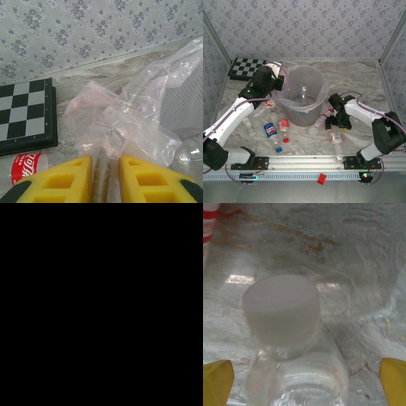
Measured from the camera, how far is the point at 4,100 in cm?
41.0

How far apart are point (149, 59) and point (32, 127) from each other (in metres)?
0.40

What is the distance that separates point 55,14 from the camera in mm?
405

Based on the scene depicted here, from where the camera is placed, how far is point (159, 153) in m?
0.09

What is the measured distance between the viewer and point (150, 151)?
0.09 m

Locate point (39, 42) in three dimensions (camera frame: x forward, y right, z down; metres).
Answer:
(0.446, -0.168, -0.158)

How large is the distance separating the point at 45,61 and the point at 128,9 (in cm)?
28.0

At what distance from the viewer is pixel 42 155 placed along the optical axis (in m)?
0.32

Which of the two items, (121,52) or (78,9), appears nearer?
(78,9)

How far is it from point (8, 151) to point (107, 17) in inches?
16.40

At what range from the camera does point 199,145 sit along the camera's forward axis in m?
0.22

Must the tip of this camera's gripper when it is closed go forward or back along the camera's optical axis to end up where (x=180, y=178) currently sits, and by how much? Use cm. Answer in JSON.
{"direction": "back", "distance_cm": 3.0}

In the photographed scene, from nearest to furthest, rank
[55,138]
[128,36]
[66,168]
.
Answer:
[66,168] → [55,138] → [128,36]

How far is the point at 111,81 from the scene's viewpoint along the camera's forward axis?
1.598ft

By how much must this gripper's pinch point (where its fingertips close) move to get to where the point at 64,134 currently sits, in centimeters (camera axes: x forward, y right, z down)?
(30.4, -9.1, 4.3)

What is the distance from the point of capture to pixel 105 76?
50.1cm

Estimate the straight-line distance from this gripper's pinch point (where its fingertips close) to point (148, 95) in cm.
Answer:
4.8

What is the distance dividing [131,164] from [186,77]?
0.07 meters

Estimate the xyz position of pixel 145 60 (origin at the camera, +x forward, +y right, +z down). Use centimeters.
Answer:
(53.3, 14.2, -13.1)

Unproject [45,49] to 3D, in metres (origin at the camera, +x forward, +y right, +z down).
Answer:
(0.467, -0.158, -0.146)

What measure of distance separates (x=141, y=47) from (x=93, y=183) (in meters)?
0.57

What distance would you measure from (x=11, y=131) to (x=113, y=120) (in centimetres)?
34.1

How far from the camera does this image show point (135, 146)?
0.09 meters

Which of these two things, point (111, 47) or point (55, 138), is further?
point (111, 47)

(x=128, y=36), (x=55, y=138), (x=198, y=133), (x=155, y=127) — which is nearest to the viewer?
(x=155, y=127)

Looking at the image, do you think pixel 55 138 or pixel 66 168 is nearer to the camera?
pixel 66 168

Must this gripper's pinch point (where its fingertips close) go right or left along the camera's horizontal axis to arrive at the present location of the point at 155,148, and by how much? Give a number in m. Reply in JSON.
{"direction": "right", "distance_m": 0.027}
